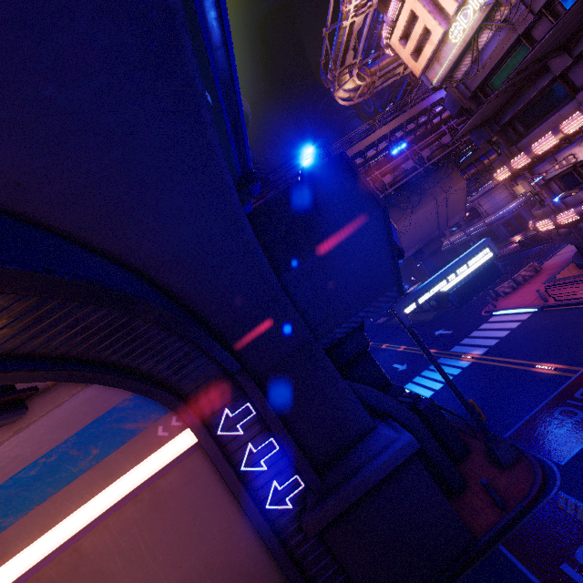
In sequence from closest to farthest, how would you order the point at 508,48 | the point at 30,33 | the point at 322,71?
the point at 30,33
the point at 508,48
the point at 322,71

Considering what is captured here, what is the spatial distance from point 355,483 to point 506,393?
10.8 m

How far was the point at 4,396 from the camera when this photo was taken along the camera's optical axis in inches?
203

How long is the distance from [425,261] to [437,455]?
2945 cm

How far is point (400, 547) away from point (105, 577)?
30.9ft

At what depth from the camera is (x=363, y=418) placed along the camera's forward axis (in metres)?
10.1

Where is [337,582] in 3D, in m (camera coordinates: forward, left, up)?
(9.34, -1.47, -9.33)

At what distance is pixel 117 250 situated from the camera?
16.5ft

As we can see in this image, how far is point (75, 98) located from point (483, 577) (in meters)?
14.0

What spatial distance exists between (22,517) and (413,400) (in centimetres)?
1524

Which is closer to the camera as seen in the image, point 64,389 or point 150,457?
point 64,389

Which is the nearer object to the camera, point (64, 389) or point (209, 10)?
point (209, 10)

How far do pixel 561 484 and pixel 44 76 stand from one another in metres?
15.2

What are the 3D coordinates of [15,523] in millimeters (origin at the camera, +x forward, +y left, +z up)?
(8672, 8198, -6897)

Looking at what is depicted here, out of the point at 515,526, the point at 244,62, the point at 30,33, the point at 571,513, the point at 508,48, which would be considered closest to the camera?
the point at 30,33

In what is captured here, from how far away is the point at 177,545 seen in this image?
9695 mm

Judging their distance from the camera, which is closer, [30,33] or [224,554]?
[30,33]

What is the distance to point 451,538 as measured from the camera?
30.7 feet

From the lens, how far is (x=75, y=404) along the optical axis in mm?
7594

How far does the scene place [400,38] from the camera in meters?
20.2

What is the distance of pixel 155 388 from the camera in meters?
8.36

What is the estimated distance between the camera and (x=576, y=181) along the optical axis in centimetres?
1852

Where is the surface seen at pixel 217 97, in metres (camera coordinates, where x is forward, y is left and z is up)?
(4.48, 1.14, 2.97)
